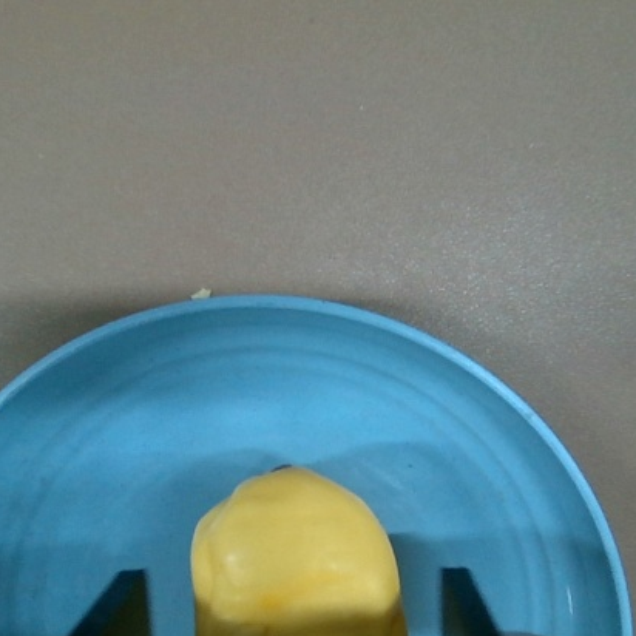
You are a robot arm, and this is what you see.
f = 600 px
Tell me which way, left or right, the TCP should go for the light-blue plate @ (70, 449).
Left, that's it.
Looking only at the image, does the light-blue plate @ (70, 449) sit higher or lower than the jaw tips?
In the image, the light-blue plate @ (70, 449) appears higher than the jaw tips.
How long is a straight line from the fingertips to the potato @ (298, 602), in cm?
Estimated at 4.5cm.
